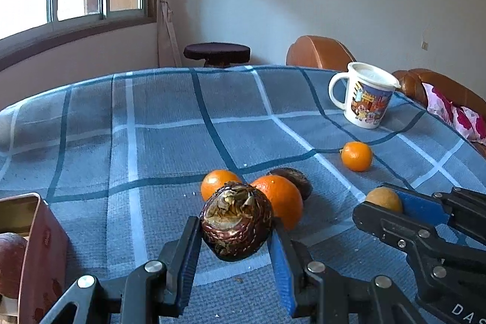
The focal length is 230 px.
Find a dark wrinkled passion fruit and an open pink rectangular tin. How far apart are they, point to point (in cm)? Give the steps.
Dark wrinkled passion fruit: at (236, 224), depth ≈ 10.2 cm
Open pink rectangular tin: at (43, 242), depth ≈ 11.2 cm
Offset in the image plane ≈ 13.6 cm
Depth offset = 11.2 − 10.2 = 1.0 cm
Distance = √(offset in the image plane² + depth offset²) = √(13.6² + 1.0²) = 13.6 cm
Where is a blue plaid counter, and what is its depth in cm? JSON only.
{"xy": [155, 138], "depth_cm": 27.3}
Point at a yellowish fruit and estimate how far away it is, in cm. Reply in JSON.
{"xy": [384, 199], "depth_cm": 11.6}
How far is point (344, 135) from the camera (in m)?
0.326
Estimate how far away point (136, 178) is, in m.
0.217
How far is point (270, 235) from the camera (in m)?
0.106
